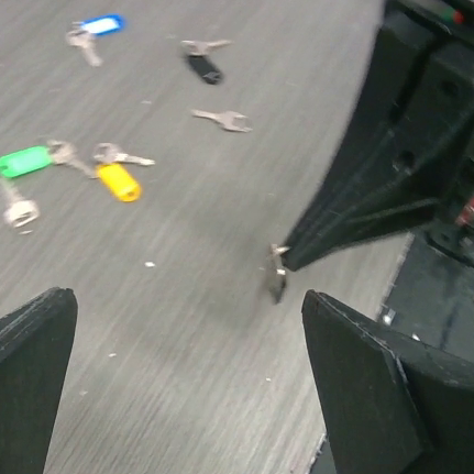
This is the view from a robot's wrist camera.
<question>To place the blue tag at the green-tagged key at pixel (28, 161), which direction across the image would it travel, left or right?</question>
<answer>left</answer>
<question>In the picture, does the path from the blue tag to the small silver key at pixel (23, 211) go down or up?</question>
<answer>down</answer>
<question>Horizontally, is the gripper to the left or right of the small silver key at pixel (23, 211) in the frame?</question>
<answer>right</answer>
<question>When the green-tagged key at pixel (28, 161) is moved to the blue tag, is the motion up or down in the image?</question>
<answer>up</answer>
